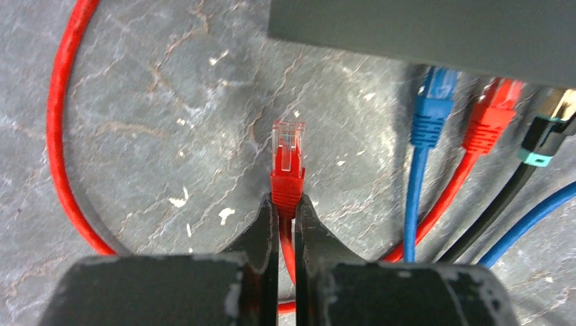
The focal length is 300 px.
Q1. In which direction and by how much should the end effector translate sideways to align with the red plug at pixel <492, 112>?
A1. It comes to 3 inches right.

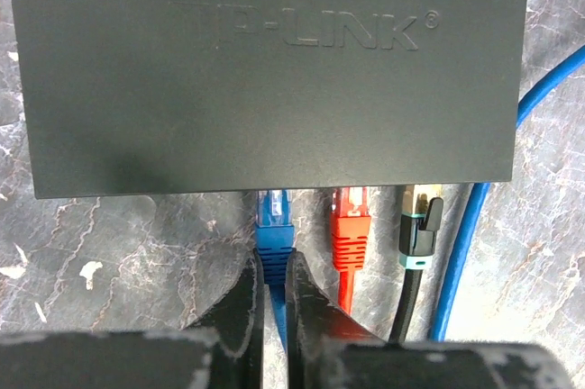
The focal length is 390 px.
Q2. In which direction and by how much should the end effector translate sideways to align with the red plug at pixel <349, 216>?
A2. It comes to 1 inch right.

